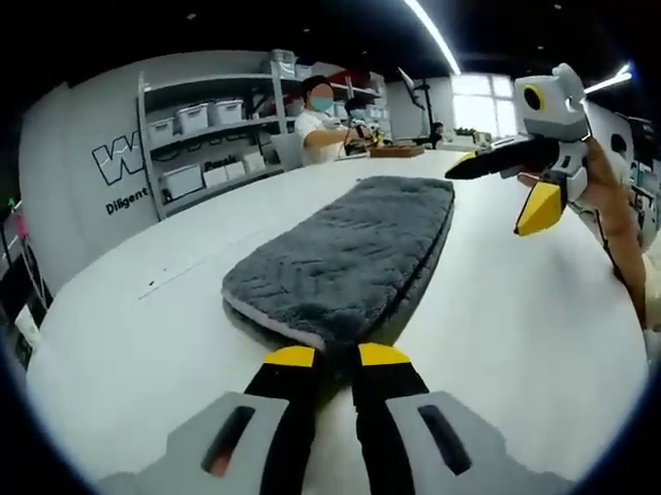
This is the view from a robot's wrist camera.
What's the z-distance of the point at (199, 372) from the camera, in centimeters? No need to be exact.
12
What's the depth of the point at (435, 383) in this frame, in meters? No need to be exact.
0.10
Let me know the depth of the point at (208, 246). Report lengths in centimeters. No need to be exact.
33
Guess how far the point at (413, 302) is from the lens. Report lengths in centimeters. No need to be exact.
16
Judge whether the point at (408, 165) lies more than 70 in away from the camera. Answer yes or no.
No.
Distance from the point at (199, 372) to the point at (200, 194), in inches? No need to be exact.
83
